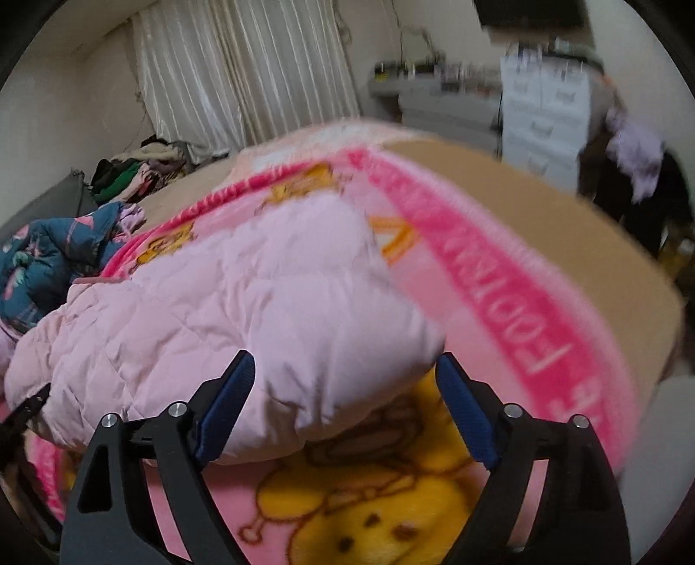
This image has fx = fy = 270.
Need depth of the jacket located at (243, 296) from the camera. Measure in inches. It's 7.6 in away.
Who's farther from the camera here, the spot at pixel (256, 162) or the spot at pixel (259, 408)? My answer is the spot at pixel (256, 162).
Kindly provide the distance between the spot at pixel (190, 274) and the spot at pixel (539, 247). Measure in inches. Around 16.0 in, point to point.
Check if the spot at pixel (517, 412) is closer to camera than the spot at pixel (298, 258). yes
